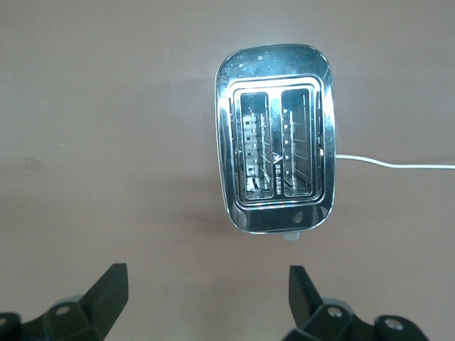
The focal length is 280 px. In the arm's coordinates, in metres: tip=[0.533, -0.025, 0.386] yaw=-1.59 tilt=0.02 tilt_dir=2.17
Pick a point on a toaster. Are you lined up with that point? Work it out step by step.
Toaster: at (274, 167)
Going straight down, the gripper lands at: (223, 194)
Offset right in the image: about 0.068 m
Offset up in the image: about 0.037 m
Image right, in the arm's axes = (cos(yaw), sin(yaw)) = (cos(-1.59), sin(-1.59)) = (-0.019, -1.000)
Image up, in the arm's axes = (-sin(yaw), cos(yaw)) = (1.000, -0.019)
Move = offset right * image right + offset up * image up = 0.068 * (-0.019, -1.000) + 0.037 * (1.000, -0.019) = (0.036, -0.069) m
Target = tip + move = (0.533, -0.025) + (0.036, -0.069) = (0.569, -0.094) m
Length of the move = sqrt(0.036^2 + (-0.069)^2) = 0.078 m
Lined up (within 0.02 m)? 0.078 >= 0.02, so no
